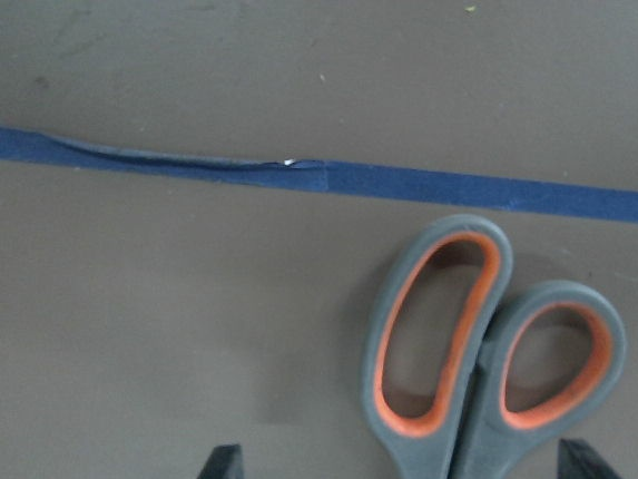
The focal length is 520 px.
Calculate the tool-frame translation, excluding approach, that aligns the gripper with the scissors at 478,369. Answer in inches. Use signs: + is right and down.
+1, -1
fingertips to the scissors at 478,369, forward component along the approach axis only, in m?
0.01
